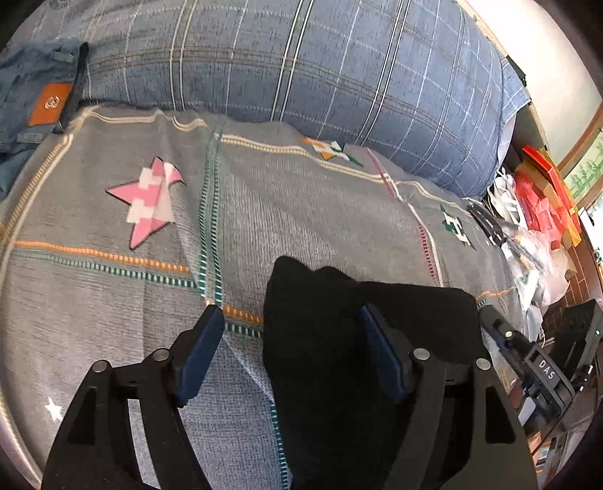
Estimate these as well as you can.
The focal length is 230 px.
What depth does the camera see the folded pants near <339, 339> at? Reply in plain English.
Looks like 4.9 inches.

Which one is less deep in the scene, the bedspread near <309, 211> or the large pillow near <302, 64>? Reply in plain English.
The bedspread.

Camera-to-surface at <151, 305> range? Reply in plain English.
About 4.6 inches.

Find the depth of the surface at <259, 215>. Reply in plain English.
Somewhere near 7.2 inches.

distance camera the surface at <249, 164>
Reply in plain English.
The surface at <249, 164> sits about 8.6 inches away.

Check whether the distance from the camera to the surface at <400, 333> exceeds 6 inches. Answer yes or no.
No

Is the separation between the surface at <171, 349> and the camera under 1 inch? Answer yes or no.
No

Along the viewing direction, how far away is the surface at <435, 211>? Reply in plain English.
Looks like 12.4 inches.

